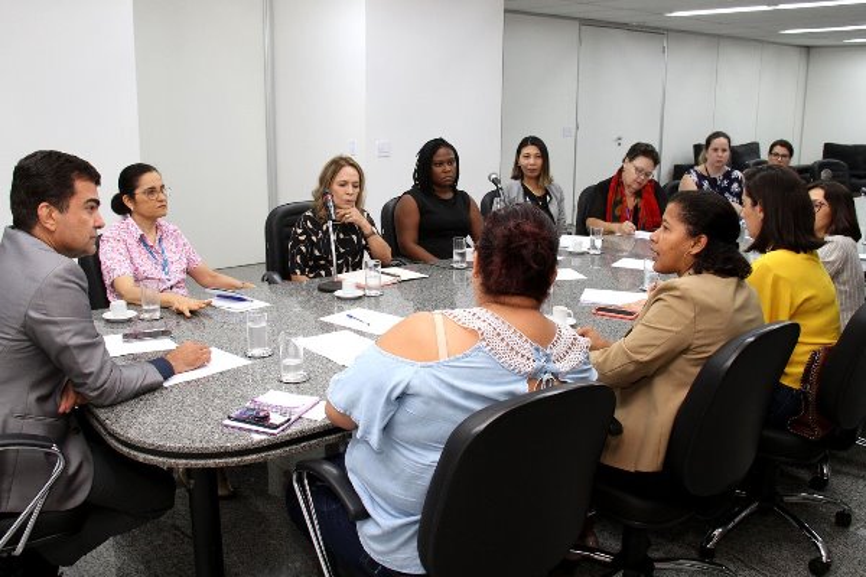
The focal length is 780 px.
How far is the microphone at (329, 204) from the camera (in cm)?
347.3
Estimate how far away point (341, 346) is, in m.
2.357
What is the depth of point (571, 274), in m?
3.531
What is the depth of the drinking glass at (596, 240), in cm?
418.8
